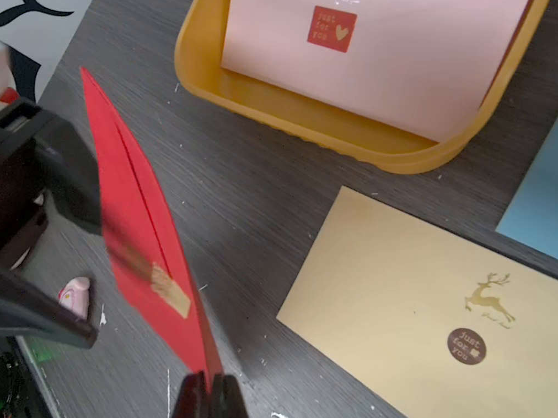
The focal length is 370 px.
**i need the depth for the spot at 51,388**
Approximately 392 mm

**the depth at the yellow envelope near 452,335?**
Approximately 256 mm

**I want to know how far the flat pink envelope near 424,38 is from the yellow envelope near 452,335.**
Approximately 176 mm

**Tell me the distance between the spot at 22,319 and the spot at 523,108.**
Approximately 306 mm

**Along the camera's depth axis, how much farther is the spot at 285,74 than the spot at 25,310?**
Approximately 176 mm

**How far is the flat pink envelope near 424,38 from me, looking through this camera?**
Approximately 251 mm

